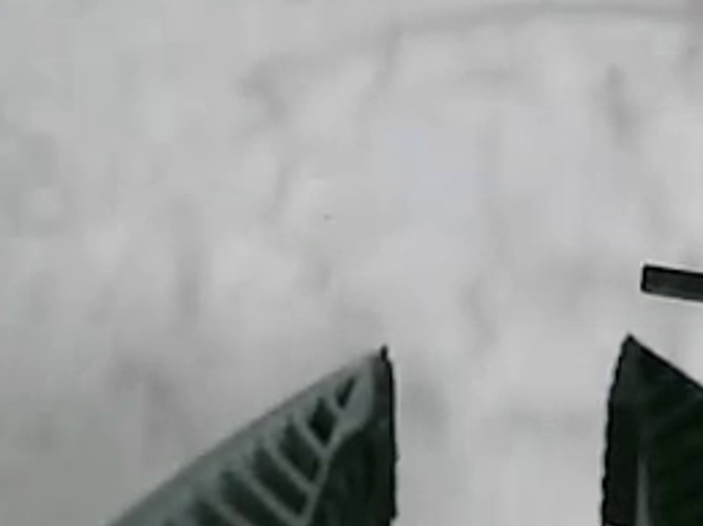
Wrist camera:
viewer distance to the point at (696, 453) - 111 millimeters
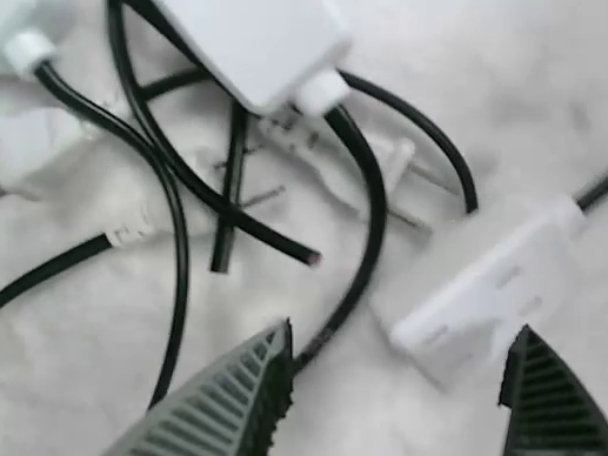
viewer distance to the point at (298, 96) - 110 millimeters
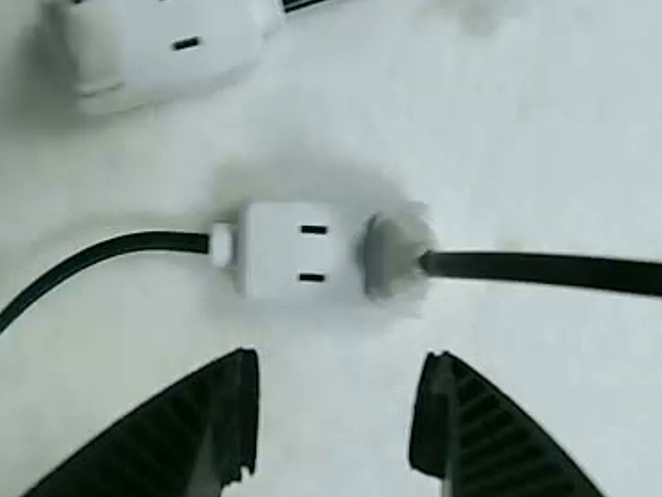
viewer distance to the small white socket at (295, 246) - 198 millimeters
